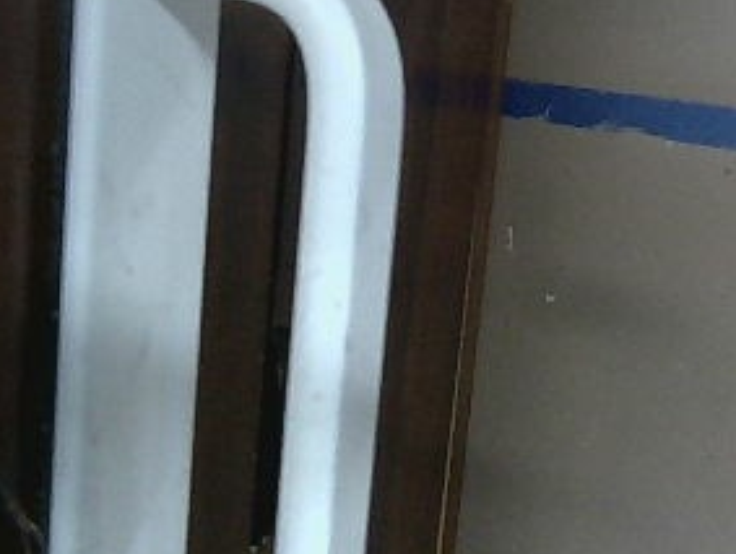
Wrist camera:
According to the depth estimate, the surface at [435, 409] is 29.2cm from the camera.
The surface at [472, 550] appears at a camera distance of 32.3cm.
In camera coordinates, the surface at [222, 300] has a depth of 19.0cm.
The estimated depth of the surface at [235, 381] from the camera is 19.7cm.
